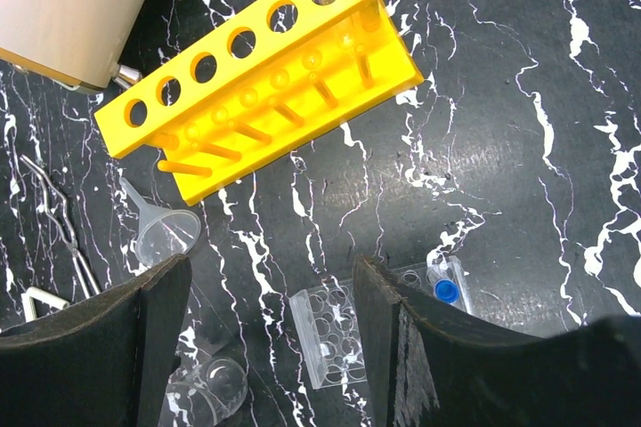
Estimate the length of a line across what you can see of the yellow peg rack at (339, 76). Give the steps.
Physical span ≈ 11.3 cm
Edge pixels: (218, 27), (286, 152)
Span in the image = √((286 − 218)² + (152 − 27)²) = 142 px
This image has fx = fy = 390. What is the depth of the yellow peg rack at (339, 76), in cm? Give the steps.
Distance from the camera = focal length × physical span / span in the image = 390 × 11.3 / 142 = 31.0 cm
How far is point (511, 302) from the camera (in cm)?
29.1
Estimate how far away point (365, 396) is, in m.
0.329
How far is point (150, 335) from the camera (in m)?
0.104
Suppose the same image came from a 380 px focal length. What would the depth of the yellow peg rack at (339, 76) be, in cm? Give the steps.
Distance from the camera = focal length × physical span / span in the image = 380 × 11.3 / 142 = 30.2 cm
